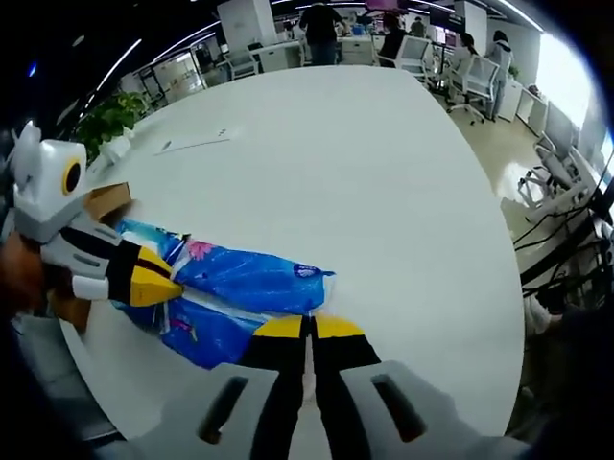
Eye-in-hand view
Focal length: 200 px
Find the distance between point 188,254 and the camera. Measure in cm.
15.1 cm

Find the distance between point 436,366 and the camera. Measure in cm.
10.8 cm

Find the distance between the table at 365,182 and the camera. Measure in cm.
22.6 cm

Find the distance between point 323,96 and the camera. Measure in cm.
40.7 cm

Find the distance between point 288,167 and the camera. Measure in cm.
26.3 cm

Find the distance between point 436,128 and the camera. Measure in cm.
28.1 cm

